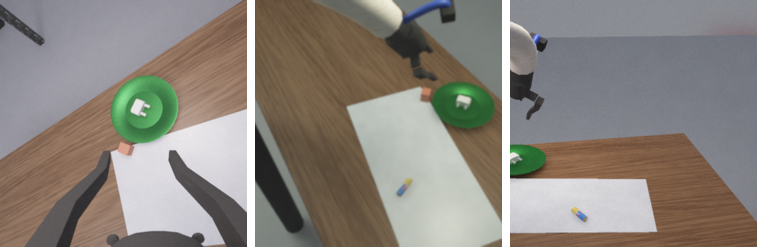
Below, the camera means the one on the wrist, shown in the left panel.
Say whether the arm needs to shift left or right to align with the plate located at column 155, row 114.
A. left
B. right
B
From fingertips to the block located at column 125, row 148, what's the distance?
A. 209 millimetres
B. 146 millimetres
A
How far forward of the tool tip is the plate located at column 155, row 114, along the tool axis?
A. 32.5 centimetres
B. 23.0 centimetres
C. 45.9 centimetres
B
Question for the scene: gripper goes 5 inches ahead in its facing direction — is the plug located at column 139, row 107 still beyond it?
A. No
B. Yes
B
